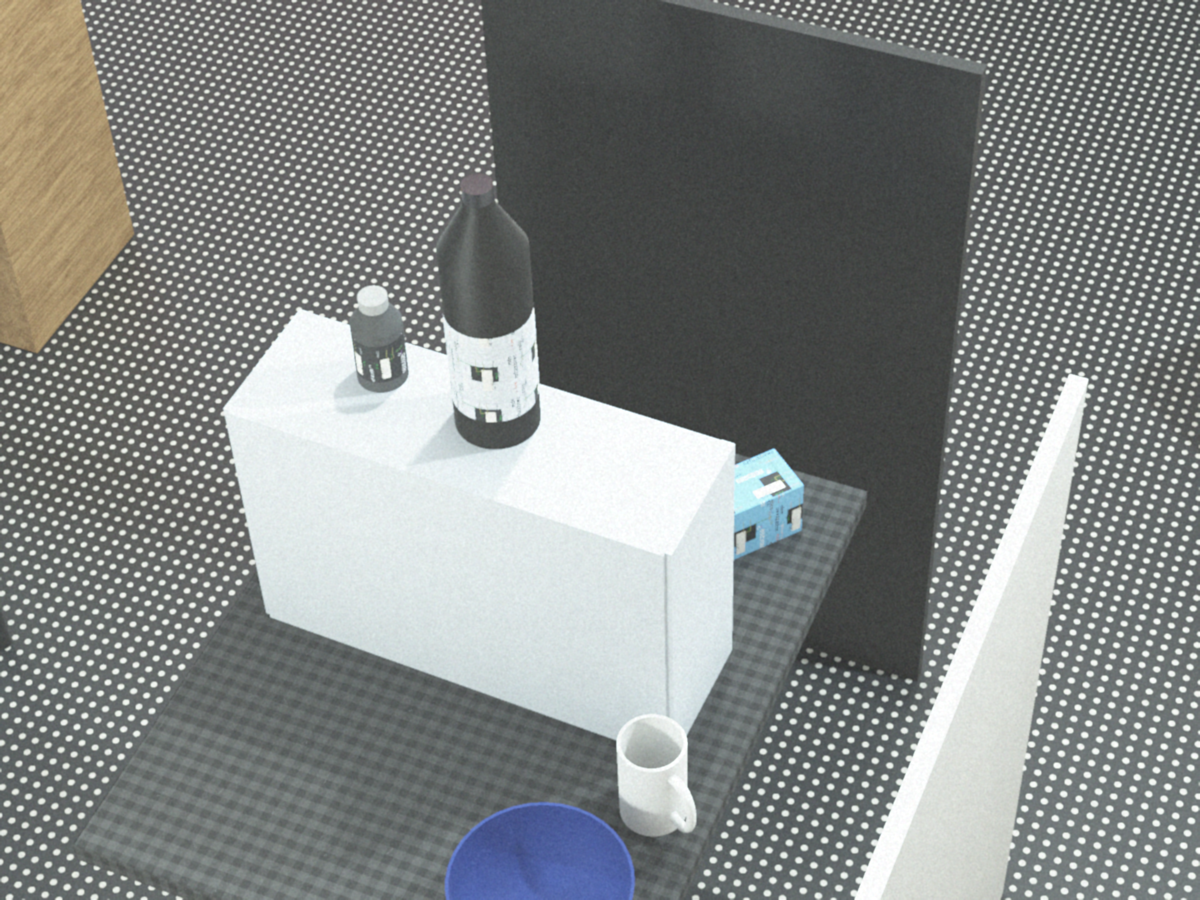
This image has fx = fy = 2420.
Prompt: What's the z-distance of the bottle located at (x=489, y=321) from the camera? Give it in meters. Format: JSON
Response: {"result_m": 2.29}

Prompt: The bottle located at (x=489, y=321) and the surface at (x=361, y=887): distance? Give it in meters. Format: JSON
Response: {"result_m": 0.61}

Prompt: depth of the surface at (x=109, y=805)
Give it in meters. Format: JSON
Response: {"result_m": 2.54}

